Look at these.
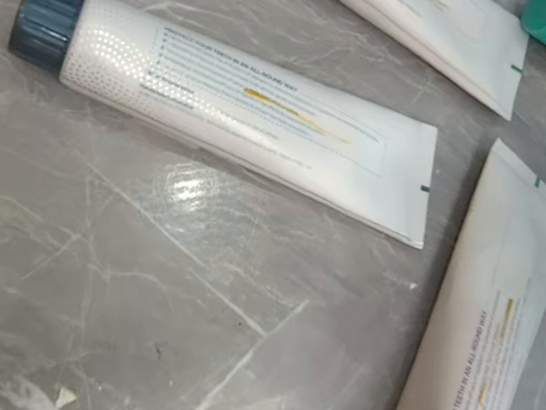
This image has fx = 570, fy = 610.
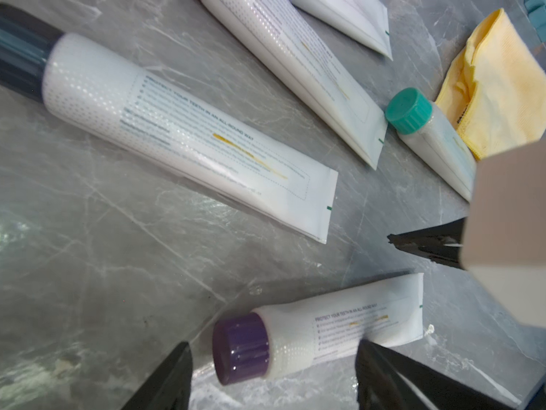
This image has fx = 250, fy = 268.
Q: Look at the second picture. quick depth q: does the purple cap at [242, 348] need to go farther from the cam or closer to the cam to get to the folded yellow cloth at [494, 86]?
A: Farther.
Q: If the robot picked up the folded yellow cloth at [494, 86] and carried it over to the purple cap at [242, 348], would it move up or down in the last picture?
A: Down.
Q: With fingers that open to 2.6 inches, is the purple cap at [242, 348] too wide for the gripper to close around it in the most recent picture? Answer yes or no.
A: No.
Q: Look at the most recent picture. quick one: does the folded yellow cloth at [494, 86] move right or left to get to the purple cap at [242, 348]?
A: Left.
